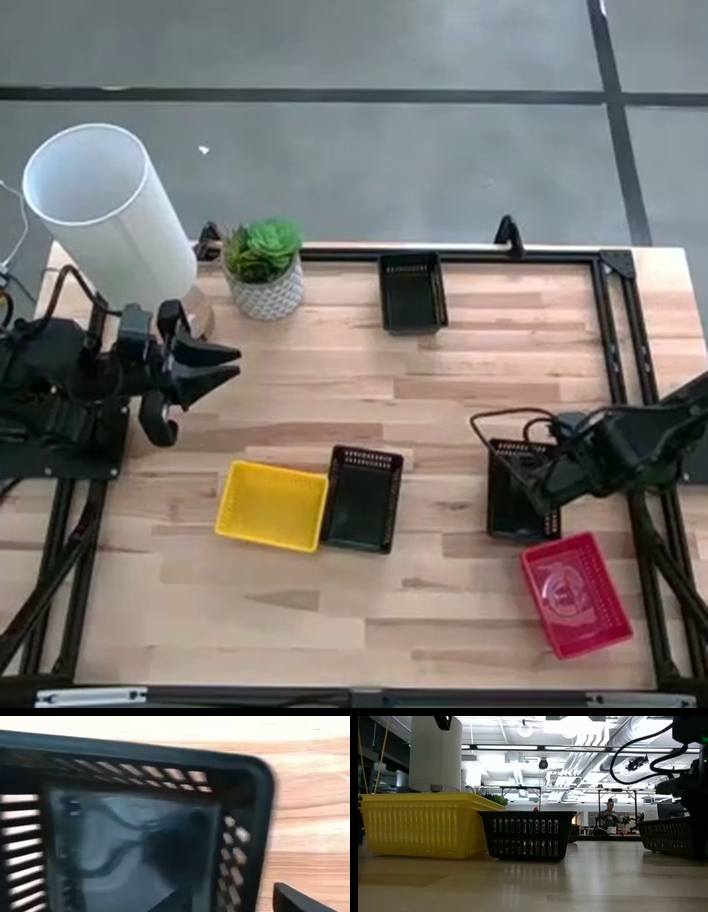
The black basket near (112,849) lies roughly 7.3 centimetres from the fingertips.
